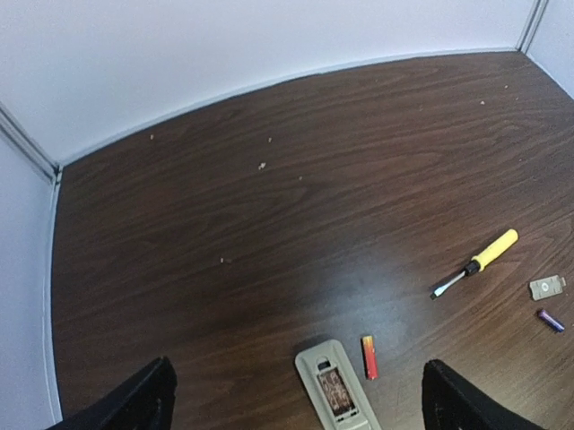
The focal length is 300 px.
The yellow-handled screwdriver sits 0.296 m from the gripper's fingertips.
Measured left/right from the fingertips, the small purple battery sits 0.297 m right.
The along-axis distance from the fingertips to the small purple battery works out to 0.141 m.
